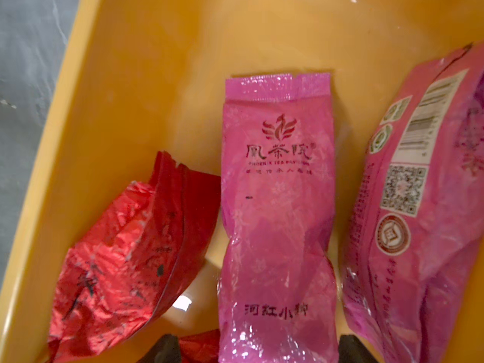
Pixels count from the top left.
**Question:** Which direction must the red sachet at pixel column 134, row 262 be moved, horizontally, to be centred in the photograph?
a) right
b) left
**Answer:** a

**Question:** For the red sachet at pixel column 134, row 262 to end up at the magenta tea bag at pixel column 277, row 290, does it shift right or left?
a) left
b) right
**Answer:** b

**Question:** Is 3 cm of forward travel enough to carry the fingertips beyond the point where they line up with the magenta tea bag at pixel column 277, row 290?
a) Yes
b) No
**Answer:** a

